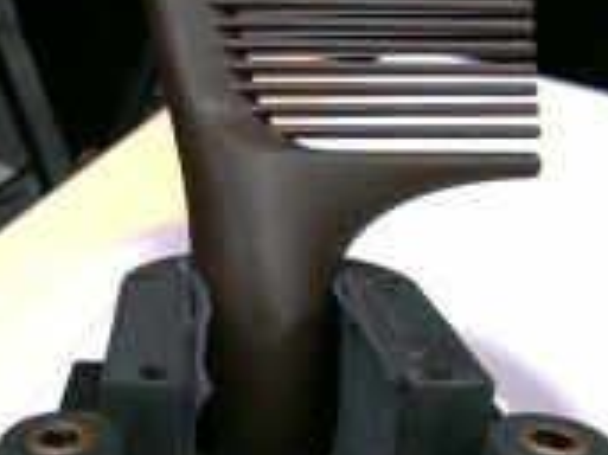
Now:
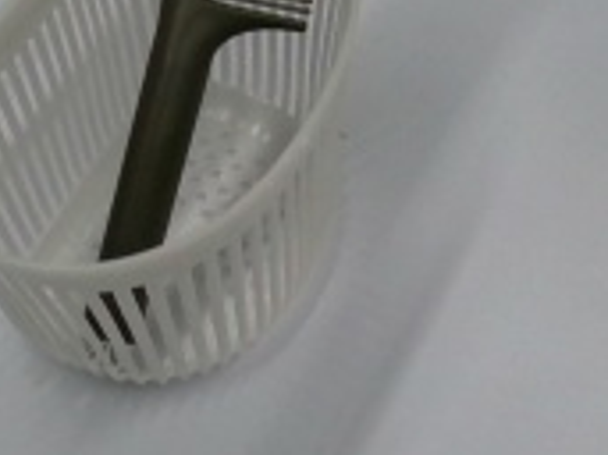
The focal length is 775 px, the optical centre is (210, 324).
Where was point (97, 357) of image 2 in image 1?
out of view
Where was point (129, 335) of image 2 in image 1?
out of view
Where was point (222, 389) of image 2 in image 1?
out of view
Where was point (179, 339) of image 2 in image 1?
out of view
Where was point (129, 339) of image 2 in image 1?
out of view
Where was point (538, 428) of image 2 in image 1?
out of view
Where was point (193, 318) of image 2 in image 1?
out of view
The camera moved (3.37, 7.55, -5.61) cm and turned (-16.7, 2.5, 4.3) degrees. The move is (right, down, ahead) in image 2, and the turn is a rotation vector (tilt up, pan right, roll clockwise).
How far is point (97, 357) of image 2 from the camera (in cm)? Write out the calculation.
Same point in image 1: out of view, so can't triangulate
Depth by eye: about 23.8 cm
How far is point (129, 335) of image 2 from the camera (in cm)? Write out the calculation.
Same point in image 1: out of view, so can't triangulate
Depth by eye: about 22.2 cm
